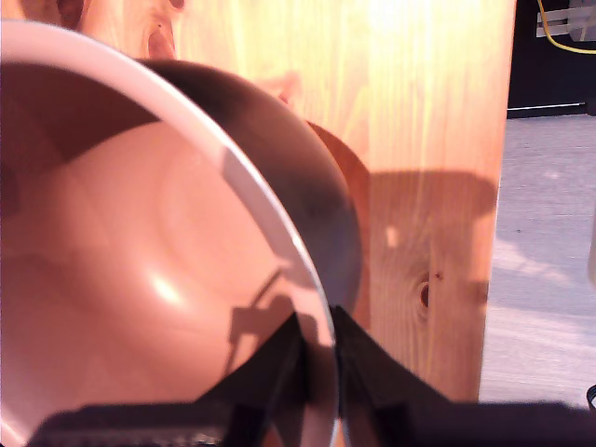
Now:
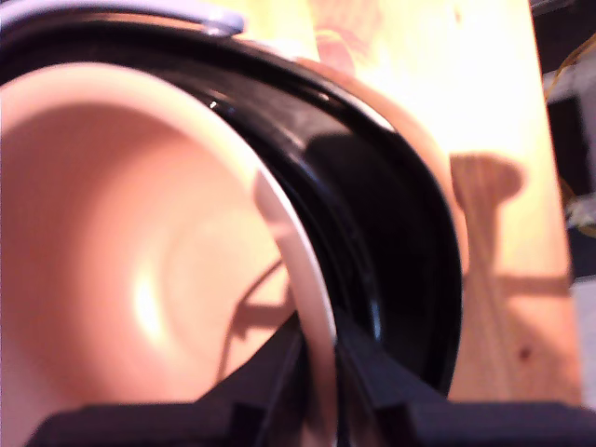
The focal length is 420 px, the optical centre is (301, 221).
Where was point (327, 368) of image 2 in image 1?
moved
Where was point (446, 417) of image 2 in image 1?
on the gripper
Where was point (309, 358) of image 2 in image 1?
on the gripper
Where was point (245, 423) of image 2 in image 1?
on the gripper
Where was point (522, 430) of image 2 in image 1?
on the gripper
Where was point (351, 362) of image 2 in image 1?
on the gripper
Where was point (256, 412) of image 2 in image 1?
on the gripper
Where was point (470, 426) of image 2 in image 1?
on the gripper
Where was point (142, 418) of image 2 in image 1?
on the gripper
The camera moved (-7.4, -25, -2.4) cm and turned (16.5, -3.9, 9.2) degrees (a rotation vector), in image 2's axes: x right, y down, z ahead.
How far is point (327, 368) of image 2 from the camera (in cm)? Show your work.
Same point in image 1: it moved, so can't triangulate
Depth by eye ≈ 10.9 cm
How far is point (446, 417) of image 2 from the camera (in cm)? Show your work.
Same point in image 1: it moves with the camera, so can't triangulate
Depth by eye ≈ 5.5 cm
